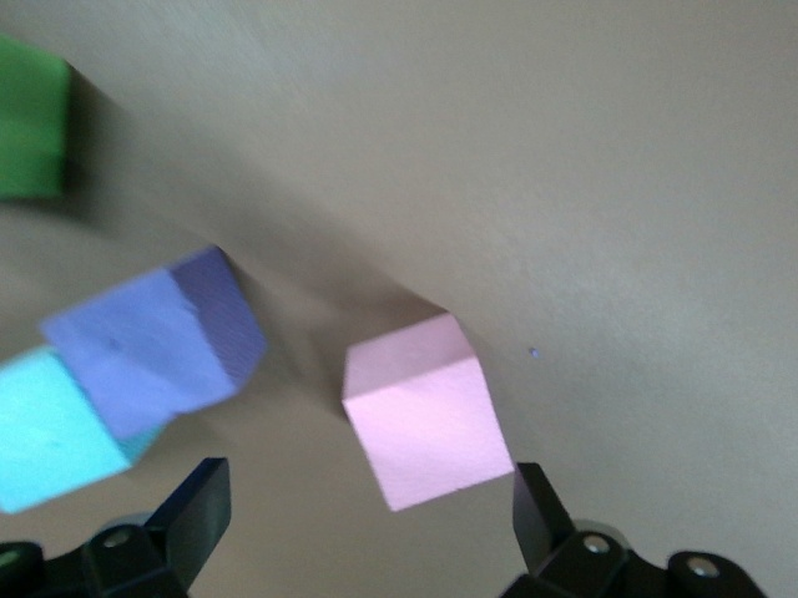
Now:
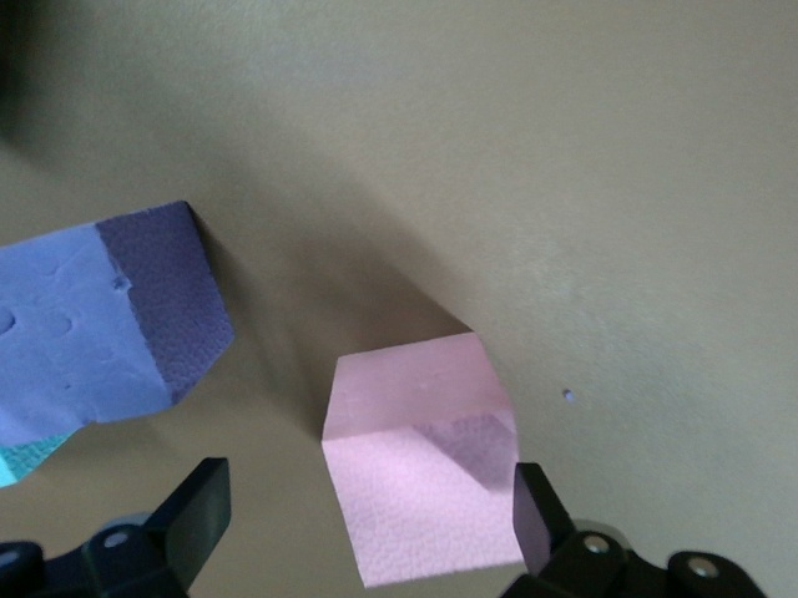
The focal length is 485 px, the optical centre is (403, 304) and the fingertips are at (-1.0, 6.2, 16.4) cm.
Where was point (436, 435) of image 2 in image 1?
[428, 387]
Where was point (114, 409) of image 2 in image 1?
[192, 401]
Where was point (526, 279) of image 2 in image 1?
[484, 266]
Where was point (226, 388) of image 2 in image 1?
[265, 384]
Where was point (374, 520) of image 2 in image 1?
[391, 457]
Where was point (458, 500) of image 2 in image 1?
[450, 432]
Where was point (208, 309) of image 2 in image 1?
[246, 324]
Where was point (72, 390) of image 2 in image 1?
[161, 391]
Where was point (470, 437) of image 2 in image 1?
[454, 385]
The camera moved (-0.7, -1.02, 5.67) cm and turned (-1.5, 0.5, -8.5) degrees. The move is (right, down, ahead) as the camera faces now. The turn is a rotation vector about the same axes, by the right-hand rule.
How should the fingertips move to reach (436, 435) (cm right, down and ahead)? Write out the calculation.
Match in image 1: (428, 387)
Lens distortion: small
Without the rotation = (428, 387) rotated by (1.5, -0.5, 8.5) degrees = (412, 376)
Parallax in y = 376 - 435 = -59 px
Pixels from centre = 376 - 304 = 72 px
Depth = (focal length × move down - pixels from centre × move ahead) / parallax = (485 × (-1.02) - 72 × 5.67) / (-59) = (-494.7 - 408.24) / (-59) = -902.94 / (-59) = 15.3 cm
Right of the camera = (x - centre x) × depth / focal length = (436 - 403) × 15.3 / 485 = 1.0 cm
Down from the camera = (y - centre y) × depth / focal length = (435 - 304) × 15.3 / 485 = 4.1 cm
From the fingertips = (right, down, depth) - fingertips = (1.0, 4.1, 15.3) - (-1.0, 6.2, 16.4) = (2.0, -2.1, -1.1) cm
Between the fingers? no
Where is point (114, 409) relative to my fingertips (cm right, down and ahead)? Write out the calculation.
Match in image 1: (192, 401)
Lens distortion: small
Without the rotation = (192, 401) rotated by (1.5, -0.5, 8.5) degrees = (177, 356)
Parallax in x = 177 - 114 = 63 px
Pixels from centre = 177 - 403 = -226 px
Depth = (focal length × move right - pixels from centre × move ahead) / parallax = (485 × (-0.7) - (-226) × 5.67) / 63 = (-339.5 - (-1281.42)) / 63 = 941.92 / 63 = 15.0 cm
Right of the camera = (x - centre x) × depth / focal length = (114 - 403) × 15.0 / 485 = -8.9 cm
Down from the camera = (y - centre y) × depth / focal length = (409 - 304) × 15.0 / 485 = 3.2 cm
From the fingertips = (right, down, depth) - fingertips = (-8.9, 3.2, 15.0) - (-1.0, 6.2, 16.4) = (-7.9, -3.0, -1.4) cm
Between the fingers? no
